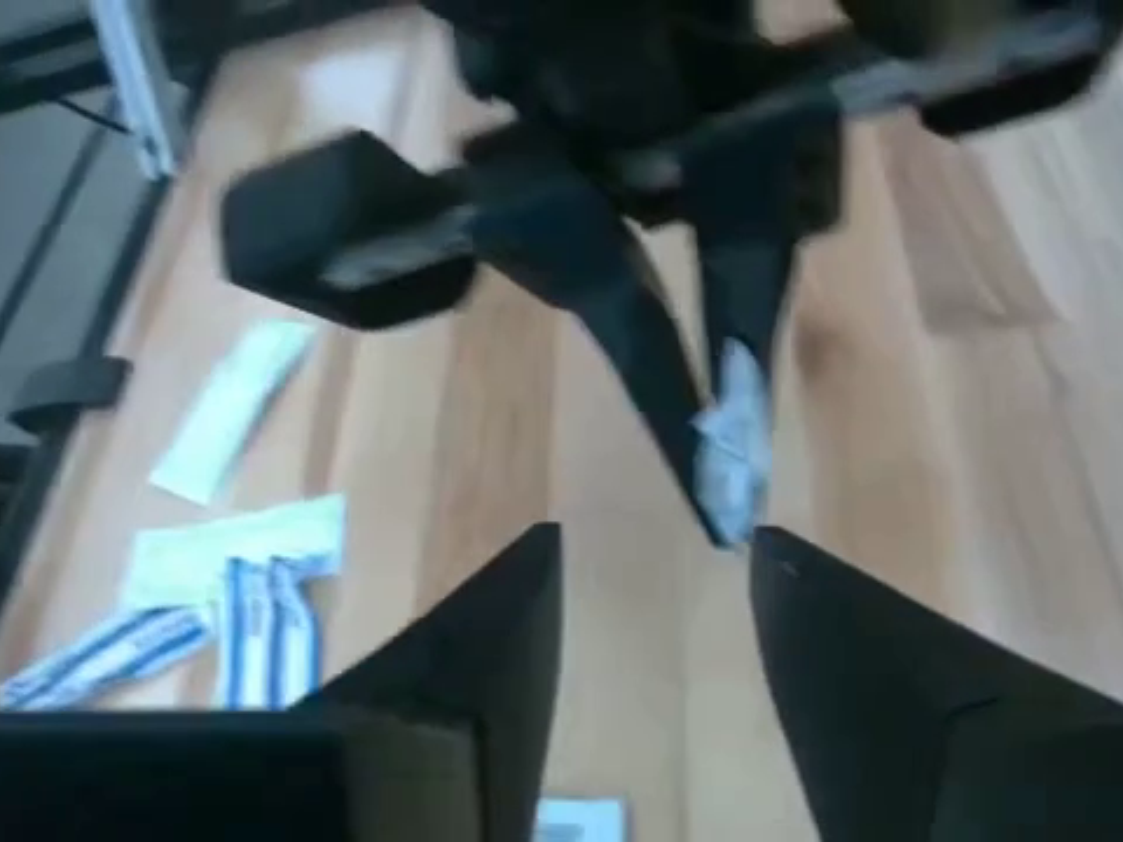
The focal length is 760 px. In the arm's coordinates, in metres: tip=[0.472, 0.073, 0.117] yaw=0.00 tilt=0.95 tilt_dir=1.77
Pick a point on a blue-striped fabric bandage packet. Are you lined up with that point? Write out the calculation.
Blue-striped fabric bandage packet: pixel (150, 639)
Where the gripper would land if it went straight down: (745, 714)
Gap right in the picture ≈ -0.205 m
Gap up in the picture ≈ 0.034 m
Picture right, in the arm's axes = (cos(yaw), sin(yaw)) = (cos(0.00), sin(0.00)) = (1.000, 0.000)
Picture up, in the arm's axes = (-sin(yaw), cos(yaw)) = (0.000, 1.000)
Move = gap right * picture right + gap up * picture up = -0.205 * (1.000, 0.000) + 0.034 * (0.000, 1.000) = (-0.205, 0.034) m
Target = tip + move = (0.472, 0.073) + (-0.205, 0.034) = (0.267, 0.107) m
Distance to move = sqrt((-0.205)^2 + 0.034^2) = 0.208 m
Lined up (within 0.02 m)? 0.208 >= 0.02, so no
